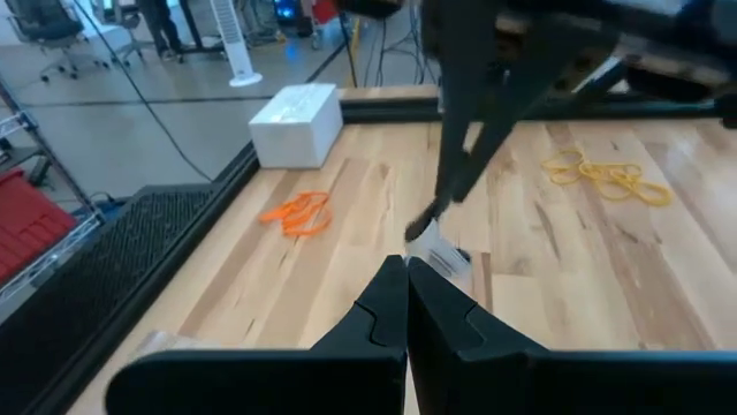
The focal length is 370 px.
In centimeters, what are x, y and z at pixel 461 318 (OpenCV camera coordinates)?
(1.6, 2.0, 6.8)

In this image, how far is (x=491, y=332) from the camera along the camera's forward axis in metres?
0.063

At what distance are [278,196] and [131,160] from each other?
225.4 cm

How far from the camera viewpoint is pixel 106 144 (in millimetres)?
2560

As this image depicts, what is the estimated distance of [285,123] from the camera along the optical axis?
546mm

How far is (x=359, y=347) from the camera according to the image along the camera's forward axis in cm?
5.7

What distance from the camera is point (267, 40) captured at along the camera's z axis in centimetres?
404.5

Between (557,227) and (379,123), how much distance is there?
0.373m

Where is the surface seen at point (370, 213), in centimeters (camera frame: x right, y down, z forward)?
(-0.1, 0.3, 48.6)

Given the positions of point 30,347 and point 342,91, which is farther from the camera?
point 342,91

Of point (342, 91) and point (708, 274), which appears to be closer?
point (708, 274)

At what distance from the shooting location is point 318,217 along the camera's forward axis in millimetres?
489

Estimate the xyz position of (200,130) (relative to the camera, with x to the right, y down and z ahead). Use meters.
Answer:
(-1.159, -0.546, 2.525)

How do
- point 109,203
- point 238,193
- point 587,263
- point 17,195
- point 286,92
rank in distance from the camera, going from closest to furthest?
point 587,263
point 238,193
point 286,92
point 17,195
point 109,203

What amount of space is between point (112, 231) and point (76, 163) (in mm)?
2141

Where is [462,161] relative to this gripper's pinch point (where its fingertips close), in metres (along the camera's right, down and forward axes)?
(0.027, -0.039, 0.042)

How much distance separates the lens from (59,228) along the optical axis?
106.6 centimetres

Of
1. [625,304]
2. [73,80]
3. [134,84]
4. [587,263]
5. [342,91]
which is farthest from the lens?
[73,80]

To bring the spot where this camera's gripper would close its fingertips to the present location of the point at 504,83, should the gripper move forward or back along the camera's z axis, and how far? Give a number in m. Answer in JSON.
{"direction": "forward", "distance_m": 0.039}

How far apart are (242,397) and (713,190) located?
1.929 ft

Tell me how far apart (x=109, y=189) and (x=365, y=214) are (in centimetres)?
216.5

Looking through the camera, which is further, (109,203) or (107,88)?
(107,88)

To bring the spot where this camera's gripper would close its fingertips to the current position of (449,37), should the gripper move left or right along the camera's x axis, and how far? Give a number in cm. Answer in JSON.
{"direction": "right", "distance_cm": 2.0}

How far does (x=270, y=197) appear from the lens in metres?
0.542

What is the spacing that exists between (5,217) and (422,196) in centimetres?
114.4

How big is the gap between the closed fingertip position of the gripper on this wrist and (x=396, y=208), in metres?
0.381

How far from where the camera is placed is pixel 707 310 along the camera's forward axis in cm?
32.4
